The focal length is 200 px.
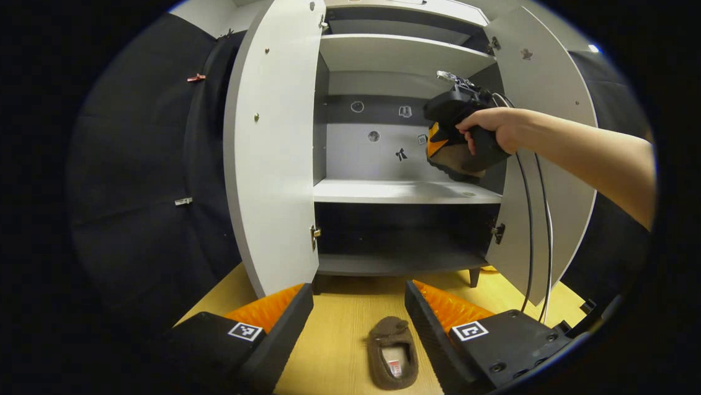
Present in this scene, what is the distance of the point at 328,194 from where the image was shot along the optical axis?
1.393ft

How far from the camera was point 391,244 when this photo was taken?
57.3 cm

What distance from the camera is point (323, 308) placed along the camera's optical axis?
17.82 inches

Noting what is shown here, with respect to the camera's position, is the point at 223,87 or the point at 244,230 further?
the point at 223,87

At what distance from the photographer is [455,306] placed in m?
0.092

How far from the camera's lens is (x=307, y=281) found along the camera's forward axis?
36.9 centimetres

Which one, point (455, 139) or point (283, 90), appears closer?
point (283, 90)

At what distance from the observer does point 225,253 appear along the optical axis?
0.894m

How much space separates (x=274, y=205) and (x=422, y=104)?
24.55 inches

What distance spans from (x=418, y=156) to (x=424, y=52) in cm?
40.1

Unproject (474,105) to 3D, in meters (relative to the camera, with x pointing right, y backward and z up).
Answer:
(0.189, -0.228, 0.159)

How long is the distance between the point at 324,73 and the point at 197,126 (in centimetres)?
73.0

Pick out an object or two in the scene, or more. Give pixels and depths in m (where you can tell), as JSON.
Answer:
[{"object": "brown fuzzy shoe", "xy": [392, 353]}, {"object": "wooden floor", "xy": [341, 331], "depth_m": 0.369}, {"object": "shoe cabinet", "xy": [396, 192], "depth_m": 0.454}]

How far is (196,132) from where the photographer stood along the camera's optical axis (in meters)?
0.724

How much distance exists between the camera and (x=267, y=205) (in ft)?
0.719

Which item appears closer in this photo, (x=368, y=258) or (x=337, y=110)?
(x=368, y=258)

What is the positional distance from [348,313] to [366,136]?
2.013 ft

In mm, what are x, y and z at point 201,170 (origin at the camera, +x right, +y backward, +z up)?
(-744, -778, 145)
